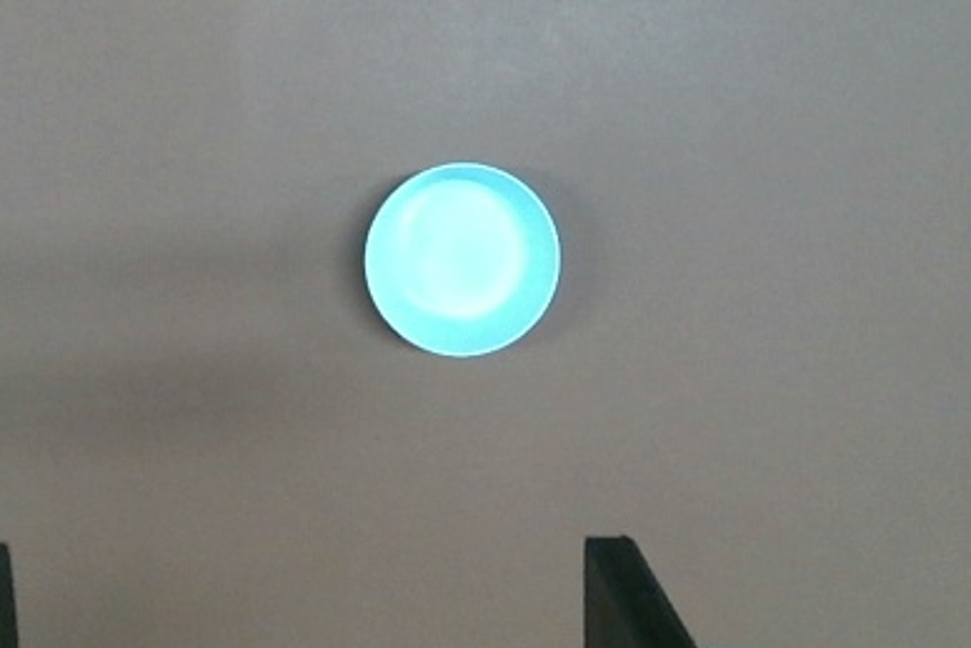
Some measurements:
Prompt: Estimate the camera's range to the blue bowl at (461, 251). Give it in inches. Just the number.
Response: 25.0

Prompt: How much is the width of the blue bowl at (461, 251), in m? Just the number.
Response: 0.122

